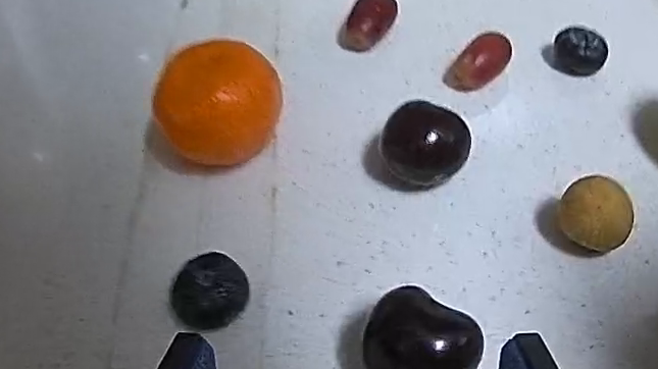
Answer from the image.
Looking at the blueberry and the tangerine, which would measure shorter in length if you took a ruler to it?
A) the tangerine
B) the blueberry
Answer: B
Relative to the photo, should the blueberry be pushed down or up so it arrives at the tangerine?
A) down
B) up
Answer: B
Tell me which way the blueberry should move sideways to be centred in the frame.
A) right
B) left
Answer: A
